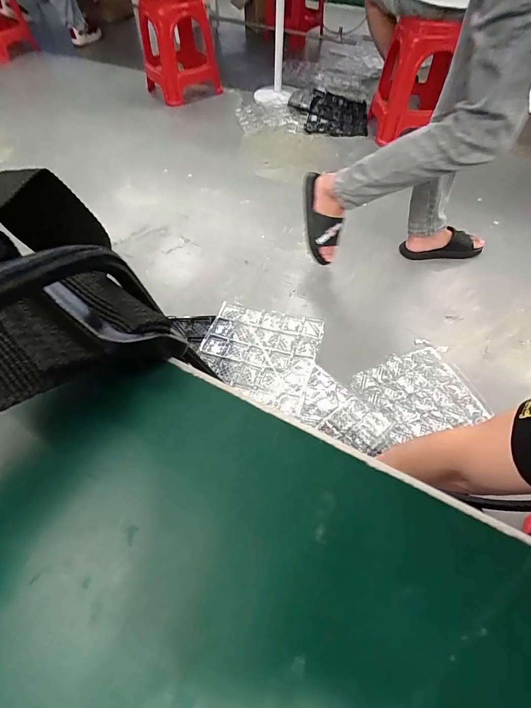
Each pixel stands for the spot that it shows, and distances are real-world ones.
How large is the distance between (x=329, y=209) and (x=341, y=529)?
3.664ft

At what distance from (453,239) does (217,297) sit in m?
0.77

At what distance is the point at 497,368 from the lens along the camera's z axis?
0.97m

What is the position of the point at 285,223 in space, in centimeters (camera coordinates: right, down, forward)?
(7.2, -48.3, 135.5)

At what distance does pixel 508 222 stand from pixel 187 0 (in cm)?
206.3

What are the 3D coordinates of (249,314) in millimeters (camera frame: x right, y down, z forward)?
(-48, -114, 1070)

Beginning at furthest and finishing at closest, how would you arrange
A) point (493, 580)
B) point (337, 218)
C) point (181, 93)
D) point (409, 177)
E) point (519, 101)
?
point (181, 93)
point (337, 218)
point (409, 177)
point (519, 101)
point (493, 580)

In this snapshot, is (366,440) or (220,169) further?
(220,169)

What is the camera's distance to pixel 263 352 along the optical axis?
0.99 meters

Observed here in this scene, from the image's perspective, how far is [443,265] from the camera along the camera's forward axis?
1180mm

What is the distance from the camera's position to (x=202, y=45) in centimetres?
219.2

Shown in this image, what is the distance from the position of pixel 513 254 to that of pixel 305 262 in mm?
679

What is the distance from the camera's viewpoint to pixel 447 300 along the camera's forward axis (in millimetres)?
1095

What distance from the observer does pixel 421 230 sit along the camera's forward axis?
115.3 centimetres

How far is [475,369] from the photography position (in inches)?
38.26

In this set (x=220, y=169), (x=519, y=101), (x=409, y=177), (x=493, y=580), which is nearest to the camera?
(x=493, y=580)

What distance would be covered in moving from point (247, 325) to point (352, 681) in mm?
992

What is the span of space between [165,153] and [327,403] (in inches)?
54.44

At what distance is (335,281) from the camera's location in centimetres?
115.4

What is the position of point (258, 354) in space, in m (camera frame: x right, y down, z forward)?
(-0.020, 0.002, 0.979)

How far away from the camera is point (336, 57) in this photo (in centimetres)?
230.1

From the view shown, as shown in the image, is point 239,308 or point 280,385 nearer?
point 280,385

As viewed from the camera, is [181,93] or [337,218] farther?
[181,93]
